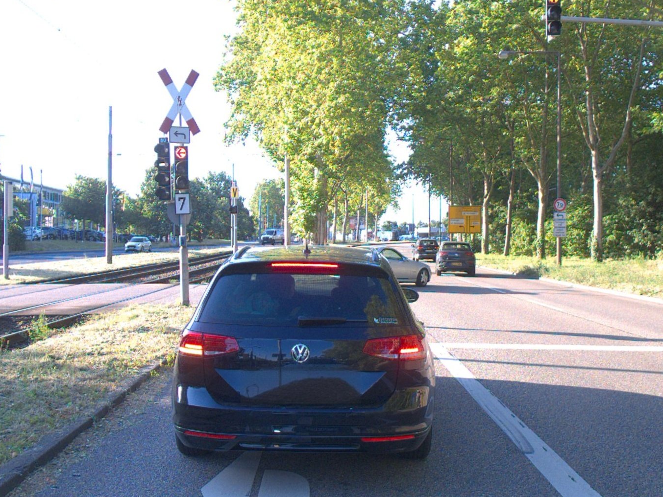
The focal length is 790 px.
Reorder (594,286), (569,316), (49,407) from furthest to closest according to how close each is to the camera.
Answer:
(594,286) → (569,316) → (49,407)

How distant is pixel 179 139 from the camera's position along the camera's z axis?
1539cm

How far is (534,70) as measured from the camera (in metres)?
54.8

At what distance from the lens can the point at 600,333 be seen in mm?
13405

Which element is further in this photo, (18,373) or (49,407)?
(18,373)

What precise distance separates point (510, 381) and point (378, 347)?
444 centimetres

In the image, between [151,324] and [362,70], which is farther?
[362,70]

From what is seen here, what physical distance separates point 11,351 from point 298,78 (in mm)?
26197

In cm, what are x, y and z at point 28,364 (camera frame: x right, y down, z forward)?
(-320, 117, 842)

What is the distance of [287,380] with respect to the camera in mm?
4732

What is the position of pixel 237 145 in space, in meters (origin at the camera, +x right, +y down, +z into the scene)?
(-7.55, -7.86, 63.41)

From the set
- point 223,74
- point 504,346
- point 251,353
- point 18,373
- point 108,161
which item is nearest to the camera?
point 251,353

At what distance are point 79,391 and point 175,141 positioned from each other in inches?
345

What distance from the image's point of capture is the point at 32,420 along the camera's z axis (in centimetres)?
608

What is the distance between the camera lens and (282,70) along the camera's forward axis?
3681 cm

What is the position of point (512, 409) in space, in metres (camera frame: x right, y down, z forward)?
(1.67, 1.42, 7.29)

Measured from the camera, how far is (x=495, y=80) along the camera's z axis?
148 ft

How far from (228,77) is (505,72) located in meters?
25.3

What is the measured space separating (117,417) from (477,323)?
364 inches

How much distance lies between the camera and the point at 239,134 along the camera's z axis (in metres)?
66.2

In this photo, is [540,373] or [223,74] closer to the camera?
[540,373]

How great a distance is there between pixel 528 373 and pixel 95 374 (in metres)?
4.87

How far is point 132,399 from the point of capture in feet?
24.2
